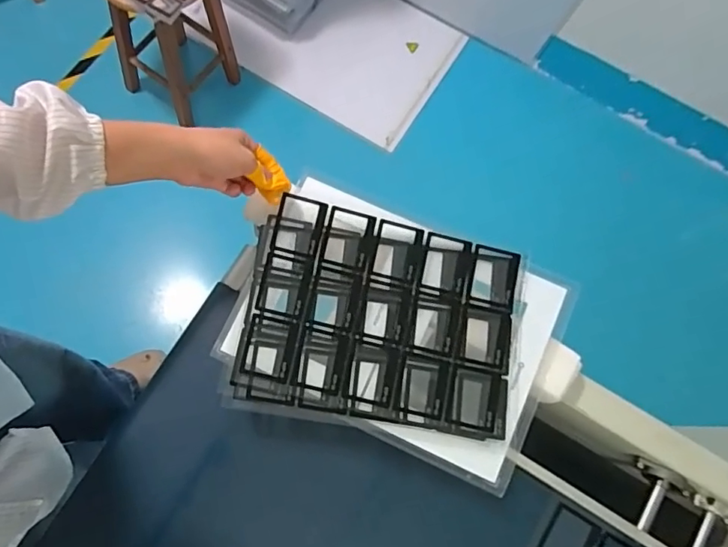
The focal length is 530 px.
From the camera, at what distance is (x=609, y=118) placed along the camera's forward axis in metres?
1.88

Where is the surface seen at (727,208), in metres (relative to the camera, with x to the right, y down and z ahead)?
(1.096, -0.190, 1.903)

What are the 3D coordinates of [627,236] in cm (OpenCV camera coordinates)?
(88.0, -11.7, 204.4)

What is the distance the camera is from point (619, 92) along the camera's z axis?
6.083 feet

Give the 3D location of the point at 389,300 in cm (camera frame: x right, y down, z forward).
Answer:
(2.2, 3.2, 58.1)

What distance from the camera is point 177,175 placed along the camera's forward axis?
1.550 feet

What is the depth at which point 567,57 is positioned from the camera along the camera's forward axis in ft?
5.96

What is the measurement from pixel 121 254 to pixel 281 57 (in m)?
0.92

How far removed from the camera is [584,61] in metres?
1.83

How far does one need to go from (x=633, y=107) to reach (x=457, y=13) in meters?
0.63

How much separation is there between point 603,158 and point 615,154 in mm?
34

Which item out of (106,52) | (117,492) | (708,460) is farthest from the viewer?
(106,52)

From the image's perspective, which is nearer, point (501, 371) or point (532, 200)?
point (501, 371)

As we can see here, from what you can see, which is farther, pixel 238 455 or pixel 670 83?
pixel 670 83

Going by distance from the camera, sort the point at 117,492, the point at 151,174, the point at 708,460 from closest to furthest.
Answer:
the point at 151,174
the point at 117,492
the point at 708,460

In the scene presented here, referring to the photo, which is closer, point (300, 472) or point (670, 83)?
point (300, 472)

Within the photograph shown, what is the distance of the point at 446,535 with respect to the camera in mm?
577

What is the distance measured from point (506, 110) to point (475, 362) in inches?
60.30

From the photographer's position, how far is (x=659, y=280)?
204.7 cm

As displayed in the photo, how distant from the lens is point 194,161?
468 millimetres

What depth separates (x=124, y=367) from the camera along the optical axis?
128.9 cm

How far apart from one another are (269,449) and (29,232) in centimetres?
114.3

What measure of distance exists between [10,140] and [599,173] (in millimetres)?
1944
